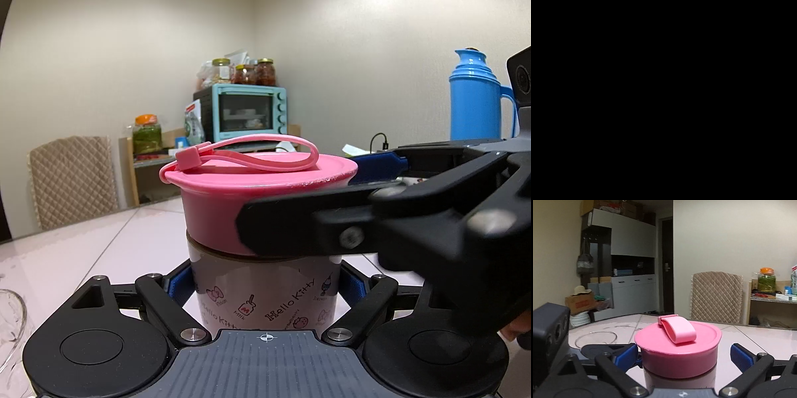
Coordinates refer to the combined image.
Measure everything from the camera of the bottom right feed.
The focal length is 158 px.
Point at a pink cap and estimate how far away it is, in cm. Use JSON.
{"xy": [678, 351], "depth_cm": 12.1}
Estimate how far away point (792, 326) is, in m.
1.052
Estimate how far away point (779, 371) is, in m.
0.083
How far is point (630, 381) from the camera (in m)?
0.065
